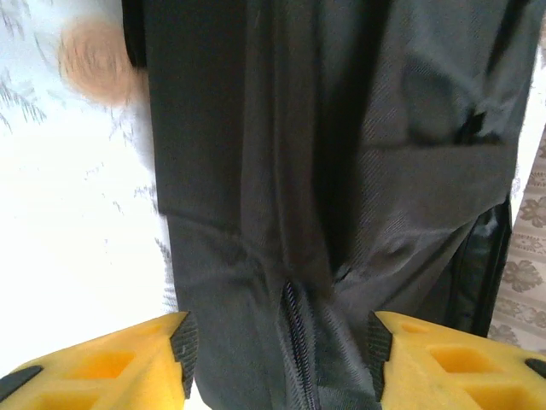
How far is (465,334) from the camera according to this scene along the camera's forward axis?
0.243 feet

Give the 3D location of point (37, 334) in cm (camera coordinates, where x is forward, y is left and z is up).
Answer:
(17.3, 12.5, -6.8)

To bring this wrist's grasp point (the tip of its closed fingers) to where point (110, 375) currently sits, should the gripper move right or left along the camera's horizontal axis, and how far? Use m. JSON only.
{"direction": "left", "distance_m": 0.037}

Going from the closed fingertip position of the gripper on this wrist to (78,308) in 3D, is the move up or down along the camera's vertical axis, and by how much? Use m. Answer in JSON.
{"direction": "down", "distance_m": 0.023}

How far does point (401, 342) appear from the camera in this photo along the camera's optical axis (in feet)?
0.232

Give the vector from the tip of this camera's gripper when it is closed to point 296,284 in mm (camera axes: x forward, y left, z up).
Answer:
(32, -6, 4)

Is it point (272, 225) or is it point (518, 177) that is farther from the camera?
point (518, 177)

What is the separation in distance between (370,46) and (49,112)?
0.491 ft

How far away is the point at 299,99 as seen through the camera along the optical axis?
115 millimetres

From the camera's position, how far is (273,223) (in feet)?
0.415

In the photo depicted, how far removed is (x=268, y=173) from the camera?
12.4cm

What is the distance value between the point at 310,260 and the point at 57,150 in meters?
0.136

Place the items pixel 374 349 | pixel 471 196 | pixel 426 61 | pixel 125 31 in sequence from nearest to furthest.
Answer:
pixel 374 349 → pixel 426 61 → pixel 125 31 → pixel 471 196

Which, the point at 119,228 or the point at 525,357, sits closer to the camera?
the point at 525,357

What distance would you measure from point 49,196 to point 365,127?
0.507ft

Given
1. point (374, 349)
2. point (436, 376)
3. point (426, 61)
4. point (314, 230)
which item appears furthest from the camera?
point (426, 61)

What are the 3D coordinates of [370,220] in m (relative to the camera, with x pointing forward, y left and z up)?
(0.133, -0.038, -0.006)

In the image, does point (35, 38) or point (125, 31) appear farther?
point (125, 31)

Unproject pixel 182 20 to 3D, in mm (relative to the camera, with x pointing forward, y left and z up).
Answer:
(138, 39, 77)

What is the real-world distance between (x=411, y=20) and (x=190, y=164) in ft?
0.363

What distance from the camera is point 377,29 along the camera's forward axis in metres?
0.123

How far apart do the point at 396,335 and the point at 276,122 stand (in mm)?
77

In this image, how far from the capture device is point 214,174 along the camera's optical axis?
148mm

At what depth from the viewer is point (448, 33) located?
0.149 m

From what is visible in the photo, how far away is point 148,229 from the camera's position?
0.200 m

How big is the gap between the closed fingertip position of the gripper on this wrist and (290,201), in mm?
45

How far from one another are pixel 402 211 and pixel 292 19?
89 mm
